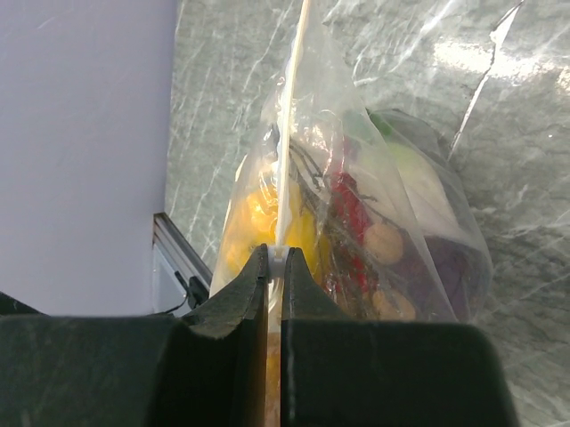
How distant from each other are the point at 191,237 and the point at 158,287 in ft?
0.842

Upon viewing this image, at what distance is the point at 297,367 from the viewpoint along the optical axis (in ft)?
0.102

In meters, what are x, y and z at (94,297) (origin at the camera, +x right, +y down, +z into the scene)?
(-0.434, 0.190, 0.764)

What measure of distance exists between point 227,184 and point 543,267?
1.276 ft

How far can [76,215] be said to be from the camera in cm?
65.2

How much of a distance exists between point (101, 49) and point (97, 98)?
0.256 feet

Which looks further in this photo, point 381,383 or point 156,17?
point 156,17

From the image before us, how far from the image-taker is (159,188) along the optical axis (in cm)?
73.1

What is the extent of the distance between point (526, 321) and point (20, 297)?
80.9 centimetres

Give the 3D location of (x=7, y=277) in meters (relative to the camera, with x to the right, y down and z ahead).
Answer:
(-0.515, 0.120, 0.627)

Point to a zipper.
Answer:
(283, 160)

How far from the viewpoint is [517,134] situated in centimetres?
21.8

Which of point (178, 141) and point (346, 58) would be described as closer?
point (346, 58)

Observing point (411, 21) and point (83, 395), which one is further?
point (411, 21)

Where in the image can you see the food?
(352,213)

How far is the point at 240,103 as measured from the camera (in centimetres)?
45.2

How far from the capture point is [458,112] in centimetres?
24.4

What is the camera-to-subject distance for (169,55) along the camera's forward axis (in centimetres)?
61.3

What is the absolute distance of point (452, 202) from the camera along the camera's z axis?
0.246 metres
